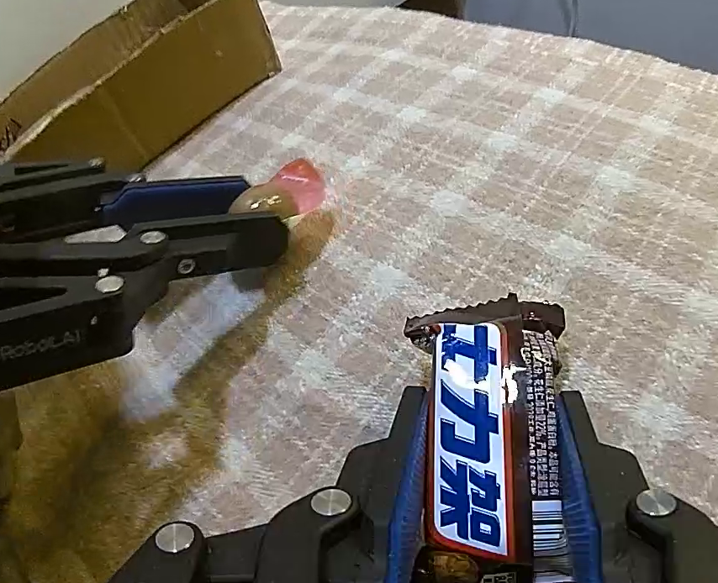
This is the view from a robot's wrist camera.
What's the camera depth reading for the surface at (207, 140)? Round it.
In camera coordinates, the surface at (207, 140) has a depth of 0.28 metres.
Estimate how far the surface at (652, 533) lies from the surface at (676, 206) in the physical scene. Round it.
A straight line from the surface at (676, 206) to the surface at (652, 533) would be 0.13 metres long.
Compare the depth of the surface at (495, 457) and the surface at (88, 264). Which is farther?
Looking at the surface at (495, 457) and the surface at (88, 264), the one further back is the surface at (88, 264).
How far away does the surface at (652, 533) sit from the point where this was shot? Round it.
From where the picture was taken, the surface at (652, 533) is about 0.06 metres away.
